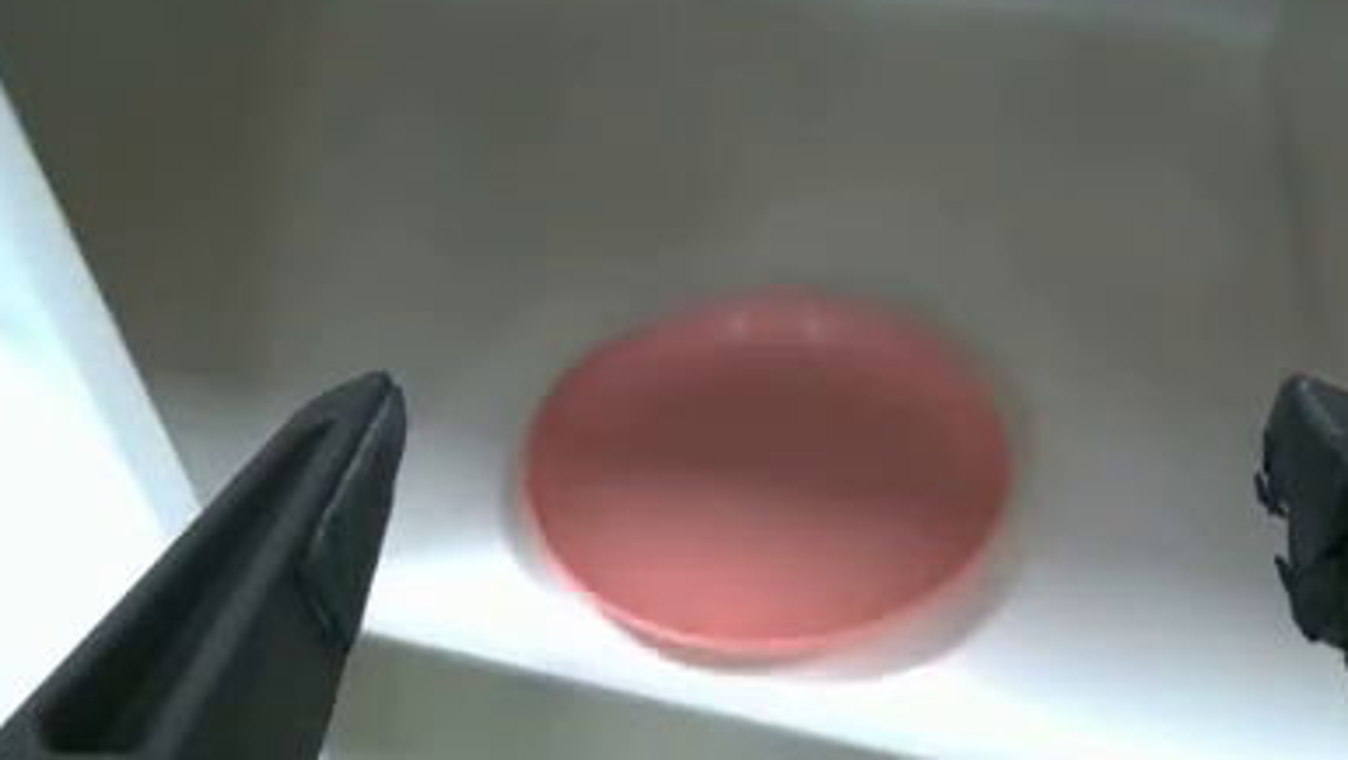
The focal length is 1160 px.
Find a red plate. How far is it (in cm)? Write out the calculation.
Location: (768, 474)
Endpoints: (519, 479), (1013, 479)
Size in the image = 1013 - 519 = 494 px
Actual size ~ 16.9 cm
Depth = focal length * actual size / size in the image = 1160 * 16.9 / 494 = 39.7 cm
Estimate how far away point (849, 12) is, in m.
0.656
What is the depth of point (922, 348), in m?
0.432
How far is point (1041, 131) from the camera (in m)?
0.577
